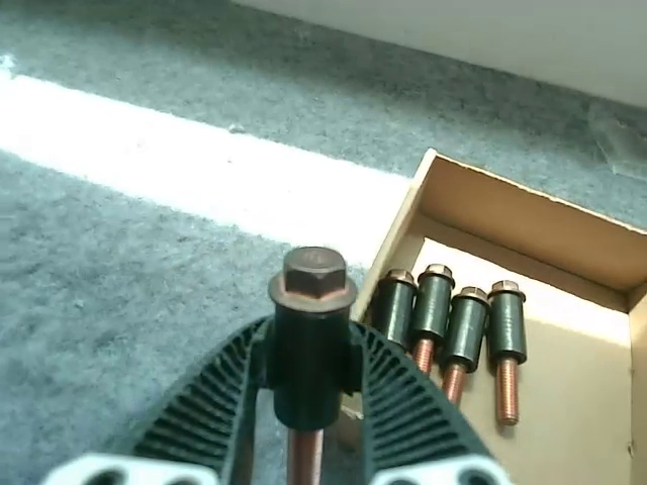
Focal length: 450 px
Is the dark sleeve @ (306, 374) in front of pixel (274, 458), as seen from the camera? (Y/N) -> Y
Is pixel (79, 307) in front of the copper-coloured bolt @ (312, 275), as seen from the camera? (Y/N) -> N
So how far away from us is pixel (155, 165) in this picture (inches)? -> ~11.4 in
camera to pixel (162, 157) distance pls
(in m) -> ~0.294 m
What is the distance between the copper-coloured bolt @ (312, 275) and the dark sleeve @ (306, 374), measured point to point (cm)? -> ~2.6 cm
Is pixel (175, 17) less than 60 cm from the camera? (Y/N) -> Y
